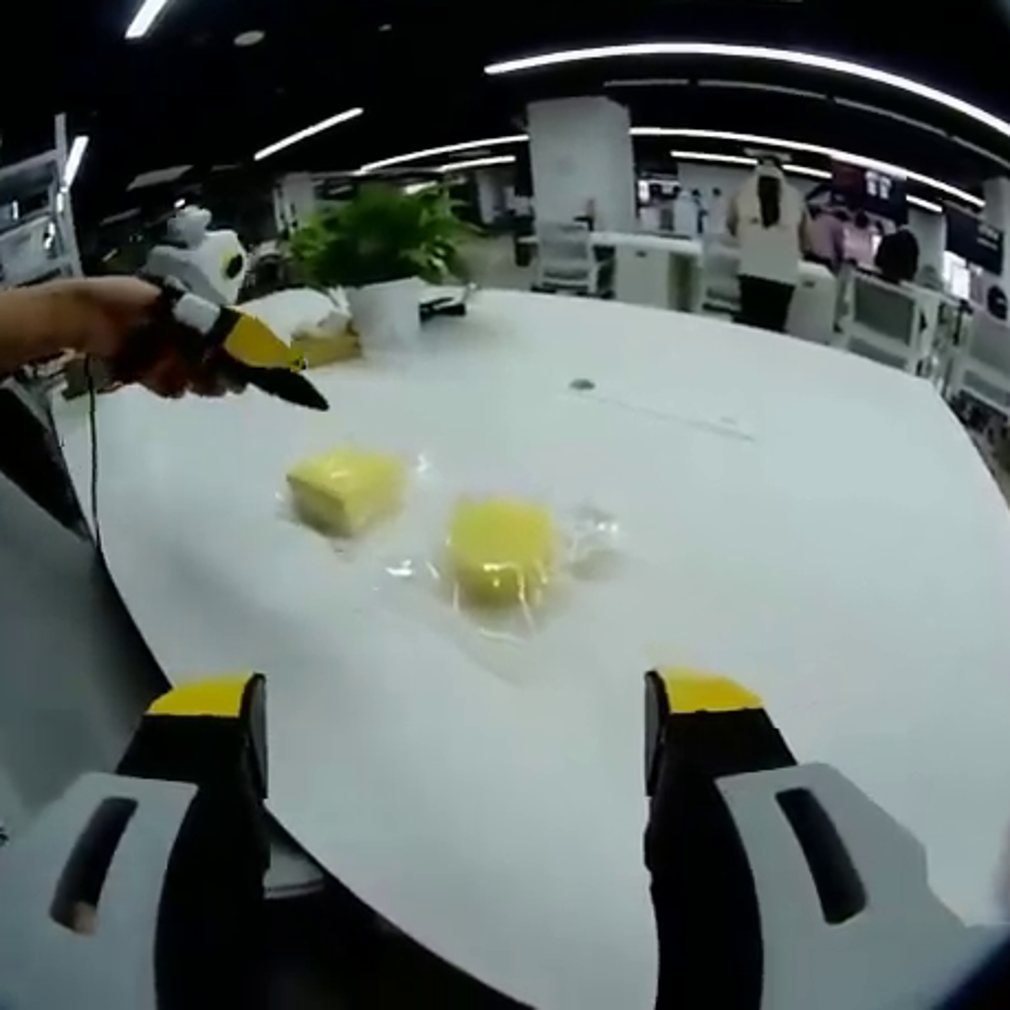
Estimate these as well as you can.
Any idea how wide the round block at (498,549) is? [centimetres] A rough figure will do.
8 centimetres
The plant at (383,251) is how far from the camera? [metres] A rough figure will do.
0.77 metres
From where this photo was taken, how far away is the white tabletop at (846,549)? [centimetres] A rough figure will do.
30 centimetres
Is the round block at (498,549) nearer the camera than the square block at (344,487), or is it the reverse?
The round block
